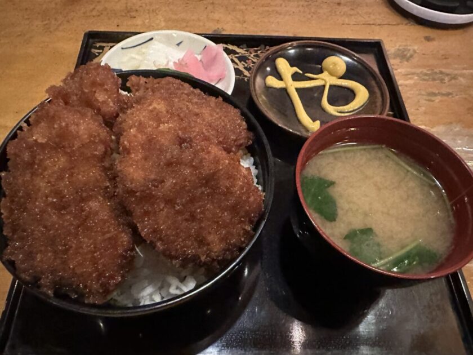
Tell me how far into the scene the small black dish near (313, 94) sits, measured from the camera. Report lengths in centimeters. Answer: 40.1 centimeters
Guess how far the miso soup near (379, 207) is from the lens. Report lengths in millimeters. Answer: 304 millimeters
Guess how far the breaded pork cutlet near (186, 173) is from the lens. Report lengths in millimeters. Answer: 272 millimeters
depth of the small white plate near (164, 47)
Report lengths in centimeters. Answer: 41.7 centimeters
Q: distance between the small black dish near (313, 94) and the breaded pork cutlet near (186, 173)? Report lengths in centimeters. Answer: 16.3 centimeters
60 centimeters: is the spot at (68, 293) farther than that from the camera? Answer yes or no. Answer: No
